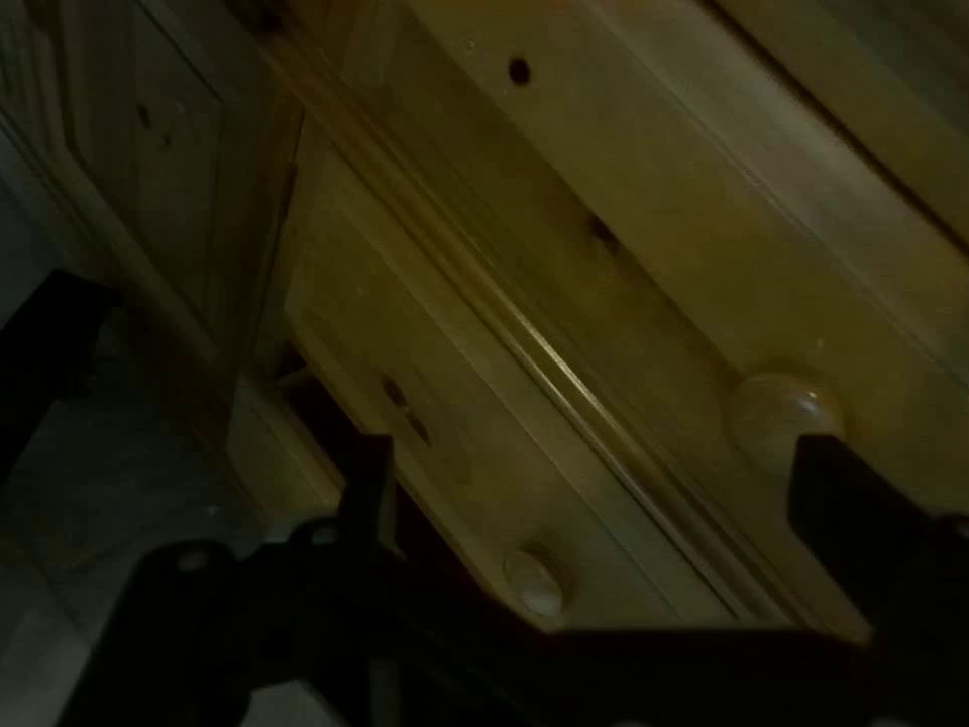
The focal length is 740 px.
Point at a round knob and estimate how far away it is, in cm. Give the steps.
Pixel: (785, 407)
Edges: (737, 446), (826, 388)
Apparent size = sqrt((826 - 737)**2 + (446 - 388)**2) = 106 px
Physical size ~ 4.2 cm
Distance from the camera = focal length * physical size / apparent size = 740 * 4.2 / 106 = 29.3 cm
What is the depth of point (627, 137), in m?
0.280
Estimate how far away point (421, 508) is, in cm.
55.3
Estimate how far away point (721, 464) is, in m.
0.324
